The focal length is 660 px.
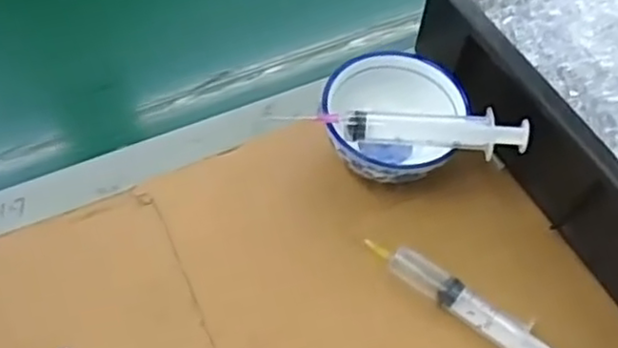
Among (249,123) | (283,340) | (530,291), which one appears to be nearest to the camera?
(283,340)

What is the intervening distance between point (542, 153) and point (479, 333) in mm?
130

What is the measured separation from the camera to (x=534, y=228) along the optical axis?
480 millimetres

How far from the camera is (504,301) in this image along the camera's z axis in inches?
17.55

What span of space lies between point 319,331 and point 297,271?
0.044 metres

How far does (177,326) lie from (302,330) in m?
0.082

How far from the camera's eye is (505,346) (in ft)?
1.373

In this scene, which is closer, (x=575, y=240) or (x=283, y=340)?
(x=283, y=340)

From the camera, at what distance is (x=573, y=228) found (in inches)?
18.47

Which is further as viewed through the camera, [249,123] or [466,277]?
[249,123]

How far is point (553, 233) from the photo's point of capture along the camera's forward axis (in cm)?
47.8

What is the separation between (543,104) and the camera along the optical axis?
433 millimetres

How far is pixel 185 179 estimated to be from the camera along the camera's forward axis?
470 mm

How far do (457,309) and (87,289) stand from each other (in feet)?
0.808

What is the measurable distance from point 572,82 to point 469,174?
93mm

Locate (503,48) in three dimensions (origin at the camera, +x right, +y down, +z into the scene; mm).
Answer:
(123, -79, 447)

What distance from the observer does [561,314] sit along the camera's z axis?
0.447 metres

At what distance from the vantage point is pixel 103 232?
45.1 cm

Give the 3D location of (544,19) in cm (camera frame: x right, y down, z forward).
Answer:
(16.1, -10.5, 48.9)

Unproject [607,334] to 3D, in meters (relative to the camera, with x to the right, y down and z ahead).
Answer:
(0.190, 0.105, 0.443)

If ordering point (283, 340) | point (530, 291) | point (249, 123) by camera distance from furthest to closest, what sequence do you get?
point (249, 123) > point (530, 291) > point (283, 340)

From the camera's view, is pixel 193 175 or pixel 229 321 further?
pixel 193 175

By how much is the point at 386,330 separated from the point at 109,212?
0.207m
